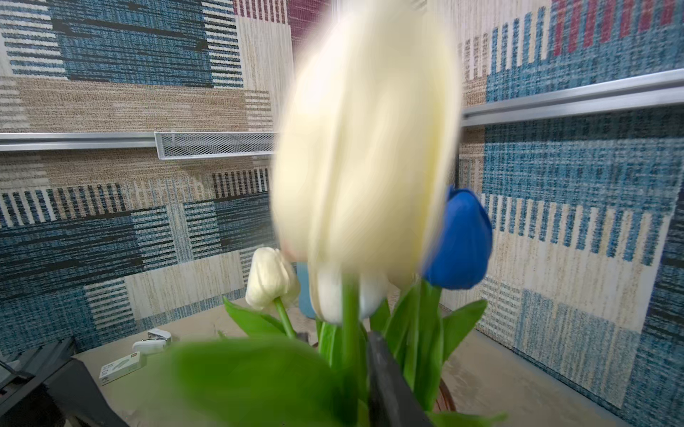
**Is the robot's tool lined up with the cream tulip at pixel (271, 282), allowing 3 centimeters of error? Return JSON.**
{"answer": false}

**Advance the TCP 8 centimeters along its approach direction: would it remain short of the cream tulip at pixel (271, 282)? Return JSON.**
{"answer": false}

